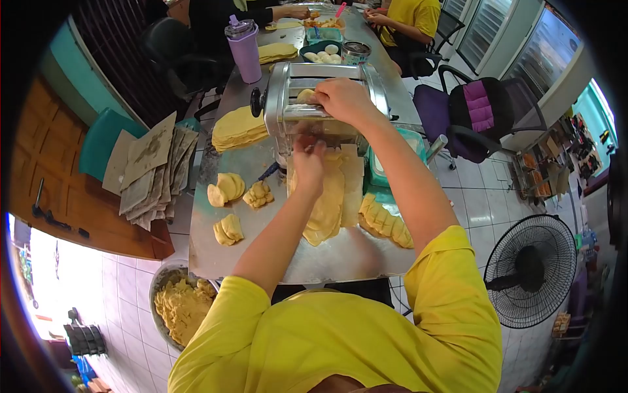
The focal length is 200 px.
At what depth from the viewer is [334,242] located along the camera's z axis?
452mm

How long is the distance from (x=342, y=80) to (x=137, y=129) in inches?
56.18

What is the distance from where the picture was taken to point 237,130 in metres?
0.504

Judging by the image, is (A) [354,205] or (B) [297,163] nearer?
(B) [297,163]

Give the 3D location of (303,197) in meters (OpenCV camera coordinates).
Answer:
(-0.024, -0.002, 0.343)

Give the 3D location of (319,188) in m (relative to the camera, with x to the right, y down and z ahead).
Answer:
(0.004, -0.018, 0.364)

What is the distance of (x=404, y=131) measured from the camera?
18.17 inches

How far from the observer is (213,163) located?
0.509m

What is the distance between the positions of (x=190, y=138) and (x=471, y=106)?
142.9cm

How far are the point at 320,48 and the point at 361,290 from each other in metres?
0.834

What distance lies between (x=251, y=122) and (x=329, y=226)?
1.156 ft

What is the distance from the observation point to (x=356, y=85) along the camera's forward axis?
0.282 meters

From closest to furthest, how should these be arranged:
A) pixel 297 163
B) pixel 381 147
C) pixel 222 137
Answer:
pixel 381 147, pixel 297 163, pixel 222 137

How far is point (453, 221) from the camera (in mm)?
248

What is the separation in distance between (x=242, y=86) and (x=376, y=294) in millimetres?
816

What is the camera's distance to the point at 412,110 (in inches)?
23.76

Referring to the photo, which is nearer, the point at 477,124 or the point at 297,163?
the point at 297,163

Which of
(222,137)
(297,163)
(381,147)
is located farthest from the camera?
(222,137)

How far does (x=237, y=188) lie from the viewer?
1.530ft

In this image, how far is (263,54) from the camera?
0.635m

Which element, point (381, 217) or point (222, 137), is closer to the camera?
point (381, 217)

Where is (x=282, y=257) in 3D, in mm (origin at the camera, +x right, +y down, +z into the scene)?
(-60, 101, 333)

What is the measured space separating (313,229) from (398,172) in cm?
25.0
